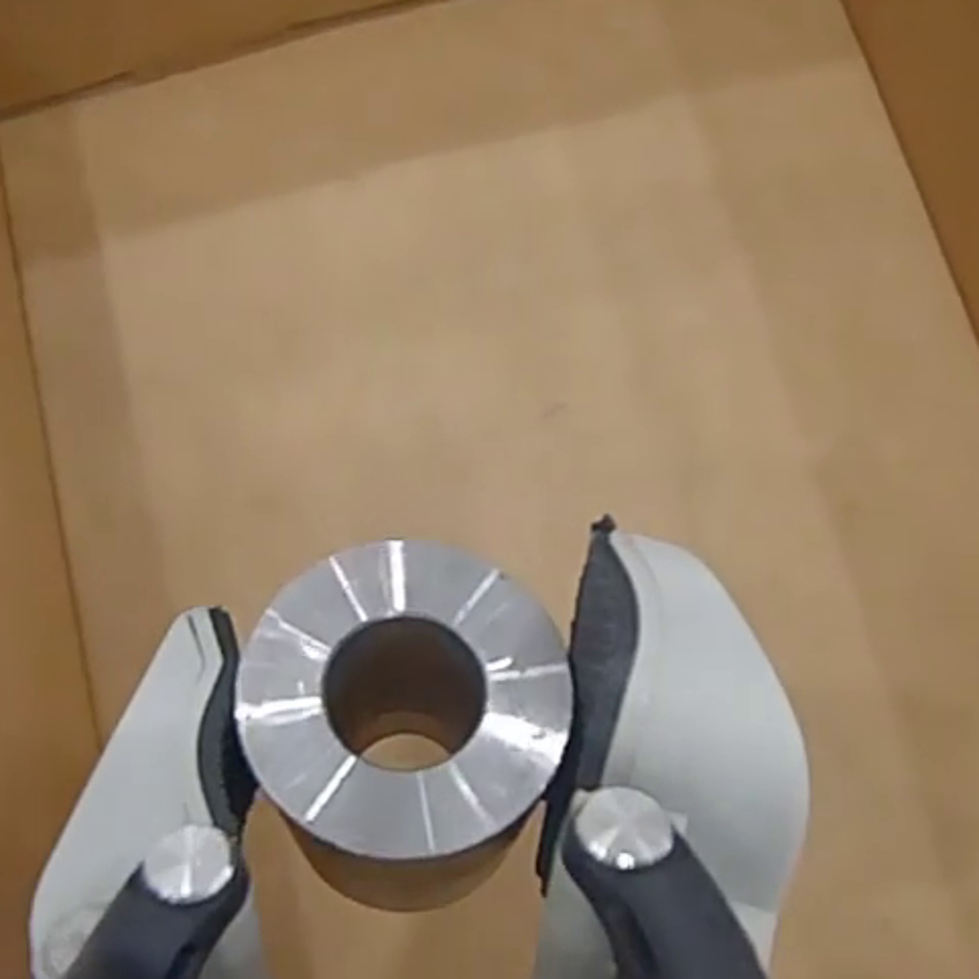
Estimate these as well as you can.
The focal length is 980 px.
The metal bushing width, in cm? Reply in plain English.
The physical width of the metal bushing comes out to 3.7cm.
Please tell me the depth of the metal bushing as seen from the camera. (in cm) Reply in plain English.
The picture puts the metal bushing at a depth of 10.8cm.
